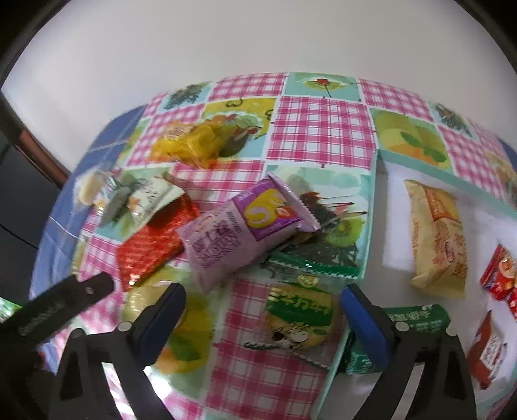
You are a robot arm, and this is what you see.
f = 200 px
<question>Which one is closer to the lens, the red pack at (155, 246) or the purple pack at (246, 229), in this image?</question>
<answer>The purple pack</answer>
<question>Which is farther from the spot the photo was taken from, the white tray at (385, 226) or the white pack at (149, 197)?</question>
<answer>The white pack</answer>
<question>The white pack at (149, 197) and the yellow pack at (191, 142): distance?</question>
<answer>7.4 cm</answer>
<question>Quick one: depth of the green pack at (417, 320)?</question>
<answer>8.7 cm</answer>
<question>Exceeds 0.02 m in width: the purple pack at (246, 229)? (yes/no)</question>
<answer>Yes</answer>
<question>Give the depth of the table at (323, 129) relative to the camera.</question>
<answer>20.8 cm</answer>
